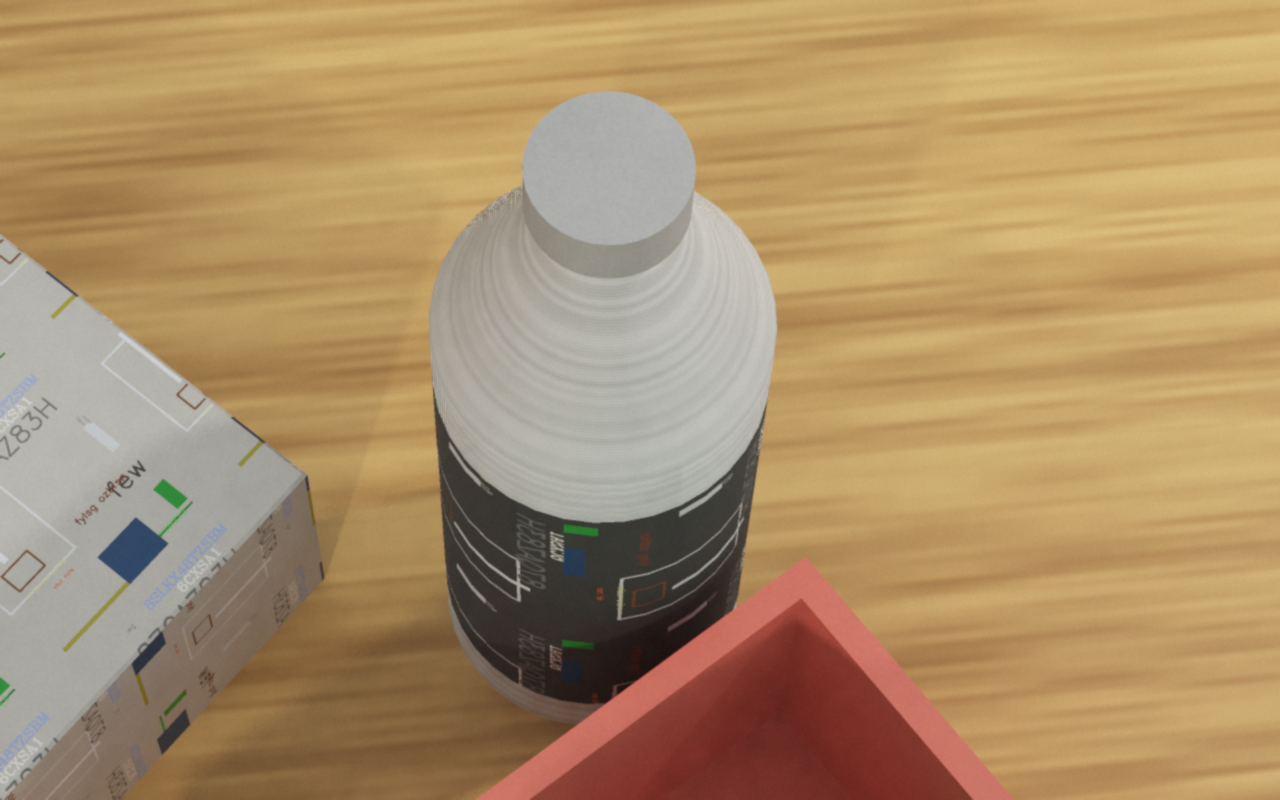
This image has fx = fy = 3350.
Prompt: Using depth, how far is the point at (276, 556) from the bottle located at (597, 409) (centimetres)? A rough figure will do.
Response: 14 centimeters

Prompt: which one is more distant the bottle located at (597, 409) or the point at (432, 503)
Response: the point at (432, 503)

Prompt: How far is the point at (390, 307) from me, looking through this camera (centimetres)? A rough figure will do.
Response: 79 centimeters

